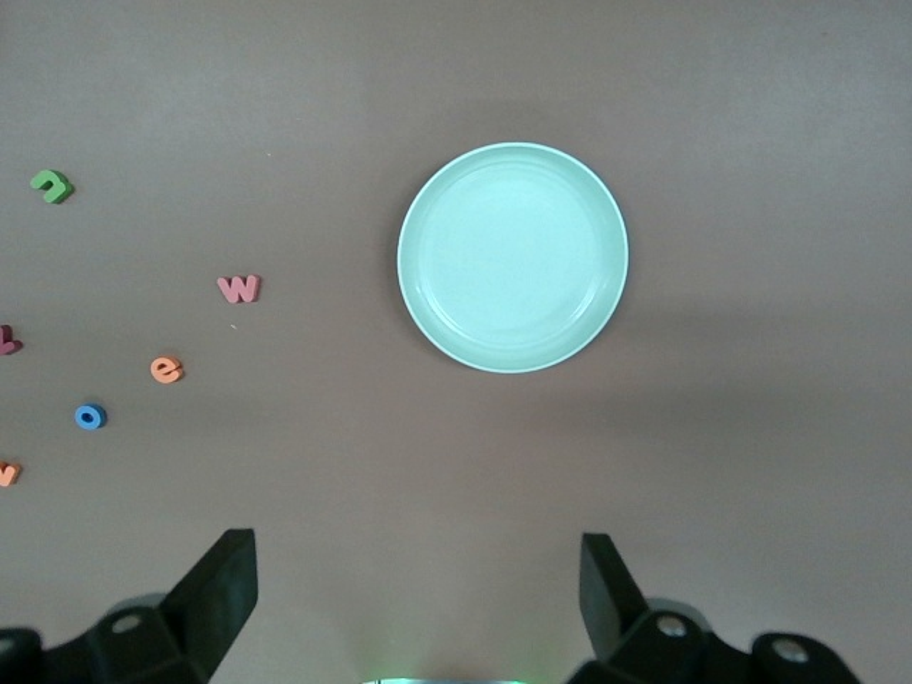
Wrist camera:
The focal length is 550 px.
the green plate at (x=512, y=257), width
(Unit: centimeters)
19.7 centimeters

